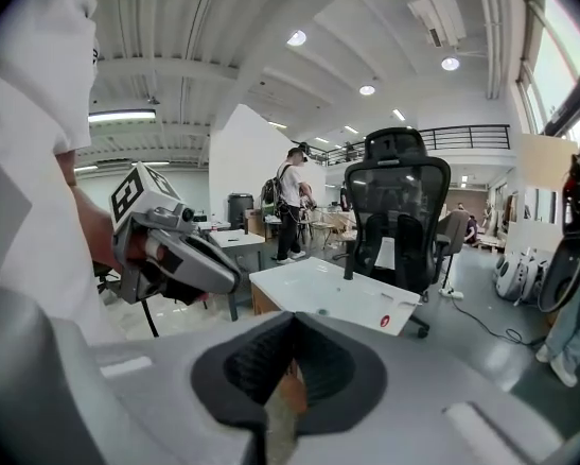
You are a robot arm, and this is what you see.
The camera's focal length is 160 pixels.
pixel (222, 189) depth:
3193mm
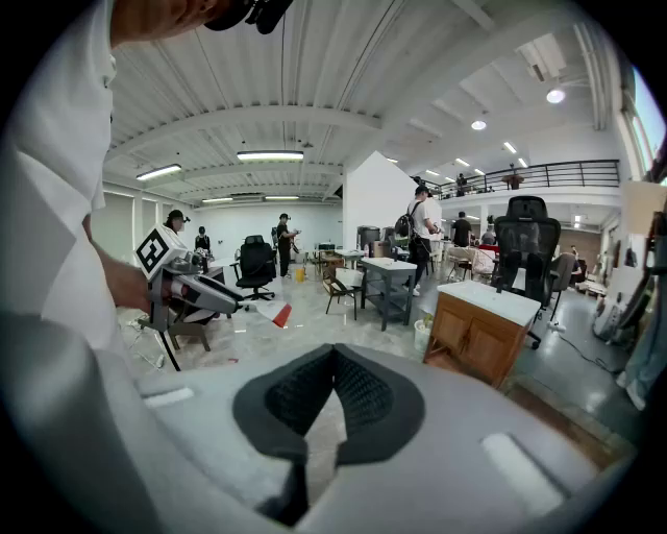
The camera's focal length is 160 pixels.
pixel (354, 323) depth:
1980mm
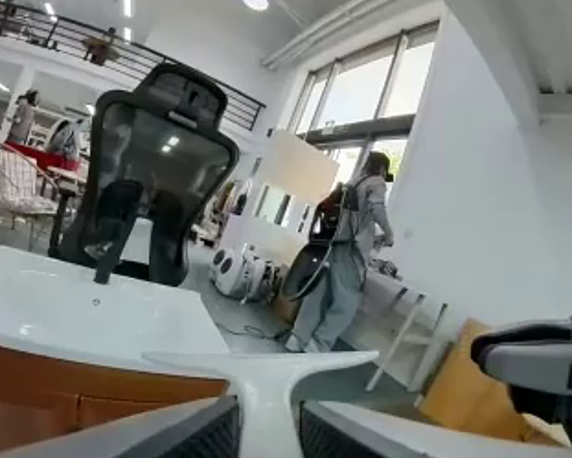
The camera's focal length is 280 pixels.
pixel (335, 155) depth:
4745mm
